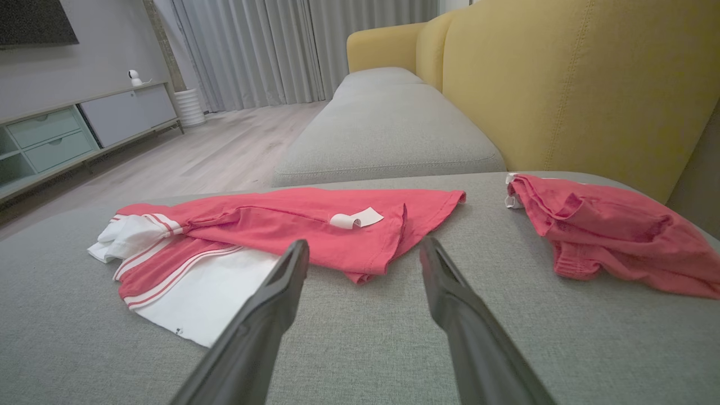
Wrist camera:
How far away from the viewer does the surface at (331, 148) sit?
[A] 999 mm
[B] 669 mm
[C] 447 mm
Answer: B
Looking at this photo, is the surface at (644, 265) or the surface at (295, 43) farther from where the picture was taken?
[A] the surface at (644, 265)
[B] the surface at (295, 43)
Answer: B
So how far away from us is the surface at (215, 201) in this picture?
[A] 355 mm
[B] 239 mm
Answer: A
From this vantage point, how far off is the surface at (511, 350)?
[A] 15 mm
[B] 62 mm
[C] 30 mm
Answer: B
